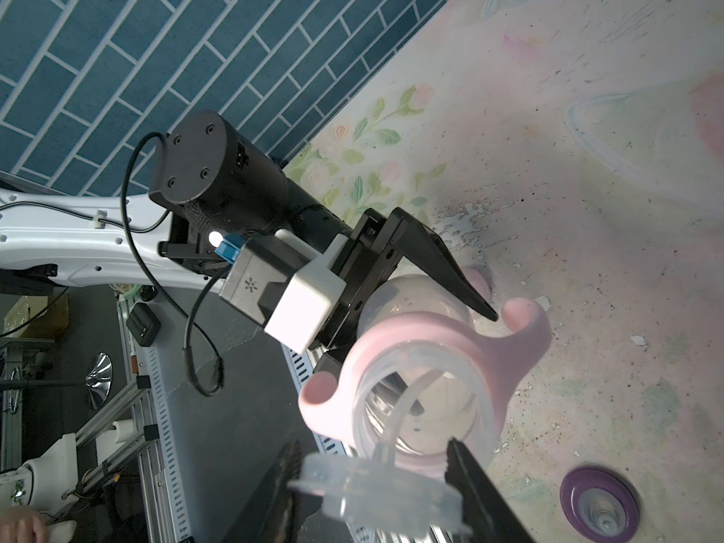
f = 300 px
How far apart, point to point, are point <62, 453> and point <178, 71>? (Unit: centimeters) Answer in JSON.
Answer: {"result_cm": 86.7}
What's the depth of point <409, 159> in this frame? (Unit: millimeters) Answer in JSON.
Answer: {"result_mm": 512}
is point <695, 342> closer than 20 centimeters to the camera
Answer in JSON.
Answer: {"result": false}
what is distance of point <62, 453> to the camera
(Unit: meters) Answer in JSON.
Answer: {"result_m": 0.738}
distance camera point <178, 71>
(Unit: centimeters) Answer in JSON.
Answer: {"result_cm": 49.1}
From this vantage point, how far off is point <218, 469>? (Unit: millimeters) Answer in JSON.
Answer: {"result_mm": 557}
